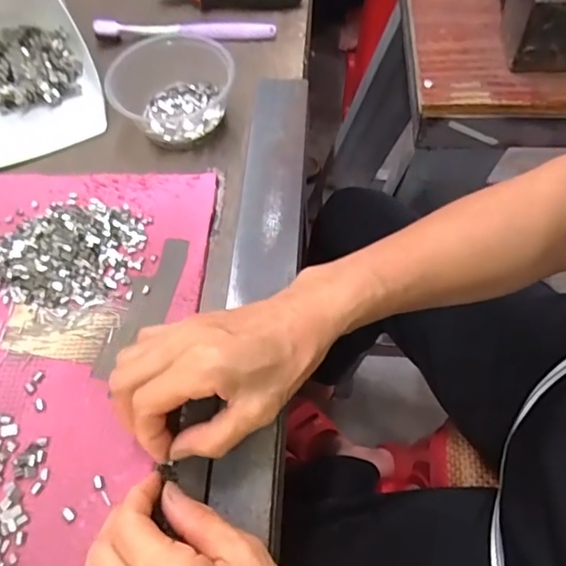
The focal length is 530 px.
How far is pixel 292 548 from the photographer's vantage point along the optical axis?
1.665 feet

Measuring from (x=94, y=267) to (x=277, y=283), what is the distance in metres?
0.136

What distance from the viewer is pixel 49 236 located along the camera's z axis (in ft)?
1.311

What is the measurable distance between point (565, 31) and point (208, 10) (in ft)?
1.181

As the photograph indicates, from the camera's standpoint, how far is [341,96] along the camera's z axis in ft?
4.511

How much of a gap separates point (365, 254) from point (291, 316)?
0.071 m

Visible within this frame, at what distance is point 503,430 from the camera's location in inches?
21.53

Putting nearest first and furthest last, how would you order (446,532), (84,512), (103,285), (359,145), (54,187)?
(84,512), (103,285), (54,187), (446,532), (359,145)

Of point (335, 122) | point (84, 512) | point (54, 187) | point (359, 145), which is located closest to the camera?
point (84, 512)

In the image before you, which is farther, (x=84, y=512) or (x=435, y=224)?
(x=435, y=224)

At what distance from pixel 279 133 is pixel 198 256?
0.140 m

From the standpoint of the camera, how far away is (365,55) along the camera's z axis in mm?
1310

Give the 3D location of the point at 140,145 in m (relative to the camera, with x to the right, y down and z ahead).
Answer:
(-0.129, -0.125, 0.476)

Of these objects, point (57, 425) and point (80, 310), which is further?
point (80, 310)

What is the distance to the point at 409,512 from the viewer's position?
527mm

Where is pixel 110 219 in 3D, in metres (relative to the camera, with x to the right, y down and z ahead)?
(-0.133, -0.049, 0.406)

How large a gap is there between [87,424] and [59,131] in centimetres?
28.0

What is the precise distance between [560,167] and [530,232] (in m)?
0.052

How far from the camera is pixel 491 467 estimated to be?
553 millimetres

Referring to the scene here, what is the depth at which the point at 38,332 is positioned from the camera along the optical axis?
14.79 inches

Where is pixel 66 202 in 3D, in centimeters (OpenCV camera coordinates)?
(-17.4, -6.5, 42.6)

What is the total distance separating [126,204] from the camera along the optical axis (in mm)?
424
